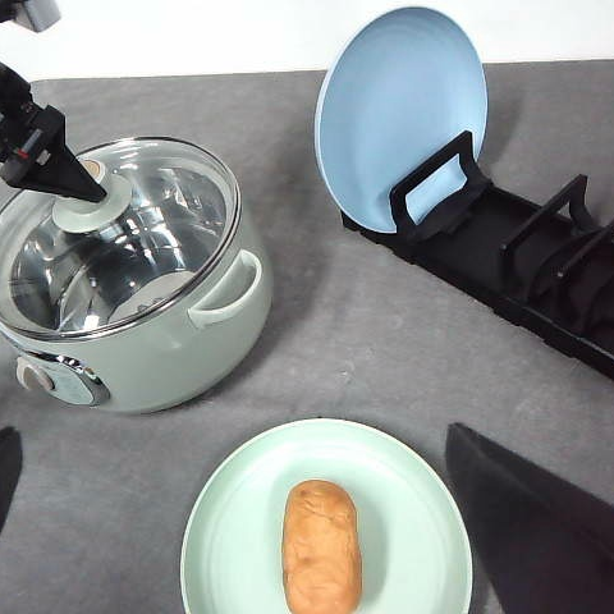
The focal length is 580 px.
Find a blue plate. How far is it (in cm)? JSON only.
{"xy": [406, 86], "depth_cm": 54.5}
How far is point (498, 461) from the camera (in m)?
0.107
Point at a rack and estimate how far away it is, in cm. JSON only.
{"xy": [568, 301], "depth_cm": 46.5}
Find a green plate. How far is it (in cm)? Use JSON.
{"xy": [415, 544], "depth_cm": 40.3}
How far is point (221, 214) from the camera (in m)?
0.513
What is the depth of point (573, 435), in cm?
42.6
